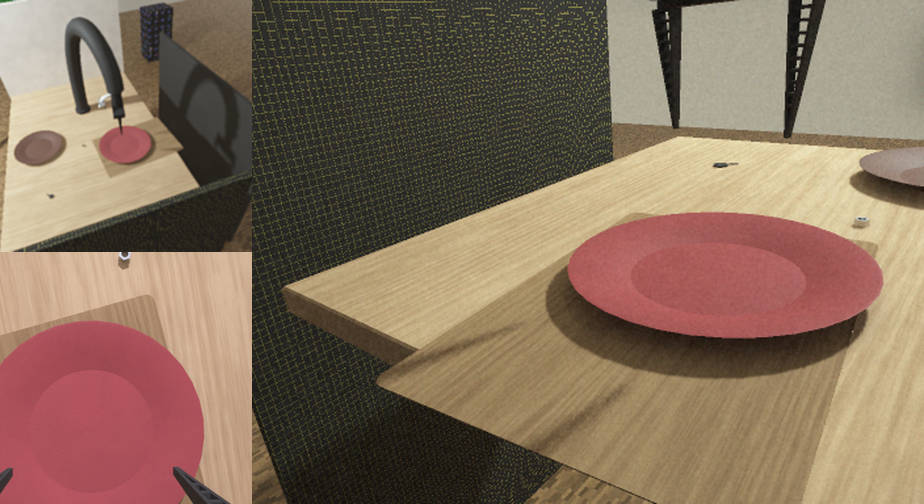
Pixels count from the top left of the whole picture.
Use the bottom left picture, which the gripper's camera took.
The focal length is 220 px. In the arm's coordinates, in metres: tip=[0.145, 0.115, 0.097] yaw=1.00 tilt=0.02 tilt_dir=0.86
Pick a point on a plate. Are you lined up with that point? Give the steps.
Plate: at (90, 419)
Going straight down, the gripper lands at: (91, 423)
Error right in the picture: about 0.000 m
Error up in the picture: about 0.004 m
Picture right, in the arm's axes = (cos(yaw), sin(yaw)) = (cos(1.00), sin(1.00)) = (0.540, 0.841)
Picture up, in the arm's axes = (-sin(yaw), cos(yaw)) = (-0.841, 0.540)
Move = error right * picture right + error up * picture up = 0.000 * (0.540, 0.841) + 0.004 * (-0.841, 0.540) = (-0.003, 0.002) m
Goal = tip + move = (0.145, 0.115) + (-0.003, 0.002) = (0.142, 0.117) m
Distance to move = sqrt((-0.003)^2 + 0.002^2) = 0.004 m
Lined up (within 0.02 m)? 0.004 < 0.02, so yes
